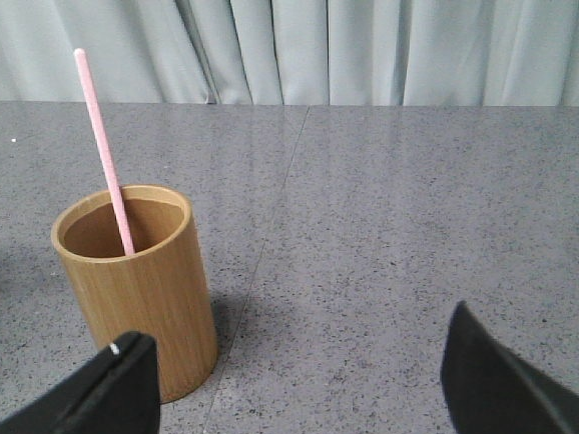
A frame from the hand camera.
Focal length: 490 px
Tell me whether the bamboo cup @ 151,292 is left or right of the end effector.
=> left
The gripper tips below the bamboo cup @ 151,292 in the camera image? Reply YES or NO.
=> YES
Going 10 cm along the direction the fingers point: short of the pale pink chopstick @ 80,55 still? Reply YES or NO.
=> YES
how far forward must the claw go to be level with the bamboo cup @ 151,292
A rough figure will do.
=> approx. 16 cm
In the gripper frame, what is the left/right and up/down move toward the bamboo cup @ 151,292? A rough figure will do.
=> left: 8 cm; down: 6 cm
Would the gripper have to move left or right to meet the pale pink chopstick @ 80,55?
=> left
